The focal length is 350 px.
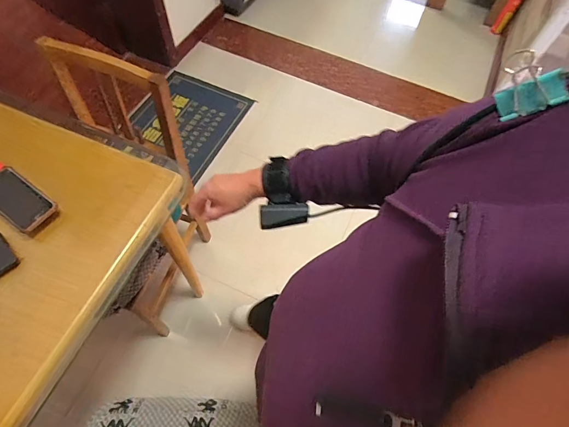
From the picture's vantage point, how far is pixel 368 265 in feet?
0.839

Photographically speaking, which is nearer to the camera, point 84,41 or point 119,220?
point 119,220

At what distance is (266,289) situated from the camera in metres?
1.376

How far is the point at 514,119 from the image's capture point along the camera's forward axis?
0.199 meters

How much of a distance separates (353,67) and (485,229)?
2014mm

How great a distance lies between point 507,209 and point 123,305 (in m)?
0.918

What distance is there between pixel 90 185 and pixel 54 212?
0.075 metres

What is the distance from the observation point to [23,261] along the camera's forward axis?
0.590 metres

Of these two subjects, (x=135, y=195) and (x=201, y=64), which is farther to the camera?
(x=201, y=64)

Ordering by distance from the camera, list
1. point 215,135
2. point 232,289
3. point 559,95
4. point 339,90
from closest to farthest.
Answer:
1. point 559,95
2. point 232,289
3. point 215,135
4. point 339,90

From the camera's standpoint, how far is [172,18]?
1.814m

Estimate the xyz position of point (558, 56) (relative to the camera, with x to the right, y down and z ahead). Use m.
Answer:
(1.180, -0.676, 1.497)

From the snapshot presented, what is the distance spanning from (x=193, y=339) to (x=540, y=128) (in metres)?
1.337

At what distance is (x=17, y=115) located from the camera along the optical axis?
0.742 meters

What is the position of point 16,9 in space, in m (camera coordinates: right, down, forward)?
(-1.445, -1.101, 1.876)

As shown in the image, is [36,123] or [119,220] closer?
[119,220]

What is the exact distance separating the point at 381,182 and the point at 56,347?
548 mm

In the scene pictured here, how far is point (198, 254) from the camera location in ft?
4.655

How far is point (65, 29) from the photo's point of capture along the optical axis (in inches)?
78.52

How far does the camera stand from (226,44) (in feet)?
6.560

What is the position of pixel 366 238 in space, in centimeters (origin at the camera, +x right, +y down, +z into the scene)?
(6.2, 1.9, 26.2)

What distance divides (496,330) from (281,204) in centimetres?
35.6

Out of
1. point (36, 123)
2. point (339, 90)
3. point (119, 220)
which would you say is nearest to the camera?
point (119, 220)
